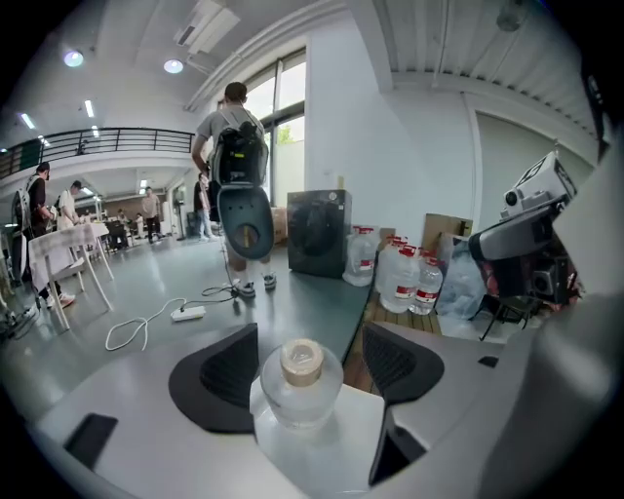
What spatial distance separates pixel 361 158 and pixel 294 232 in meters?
1.351

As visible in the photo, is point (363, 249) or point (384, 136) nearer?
point (363, 249)

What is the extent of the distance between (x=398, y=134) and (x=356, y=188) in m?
0.905

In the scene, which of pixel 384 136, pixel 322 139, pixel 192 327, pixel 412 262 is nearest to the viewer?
pixel 192 327

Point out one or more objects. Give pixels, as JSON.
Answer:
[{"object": "bottle", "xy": [299, 389]}]

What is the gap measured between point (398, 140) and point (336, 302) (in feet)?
6.561

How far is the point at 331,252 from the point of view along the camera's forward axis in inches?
55.56

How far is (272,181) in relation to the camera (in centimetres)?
282.5

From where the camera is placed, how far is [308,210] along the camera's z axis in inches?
53.84

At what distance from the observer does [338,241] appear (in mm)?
1356

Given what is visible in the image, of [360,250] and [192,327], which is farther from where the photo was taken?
[360,250]

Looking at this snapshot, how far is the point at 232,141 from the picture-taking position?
684mm

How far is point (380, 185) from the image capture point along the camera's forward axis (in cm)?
168.8

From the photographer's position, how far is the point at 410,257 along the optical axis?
0.960 m

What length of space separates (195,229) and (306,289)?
4.807m

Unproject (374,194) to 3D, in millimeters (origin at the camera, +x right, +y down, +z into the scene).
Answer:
(841, -734, 1756)

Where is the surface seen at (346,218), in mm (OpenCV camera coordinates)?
(344, -303, 1352)

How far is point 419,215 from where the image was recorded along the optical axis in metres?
1.531
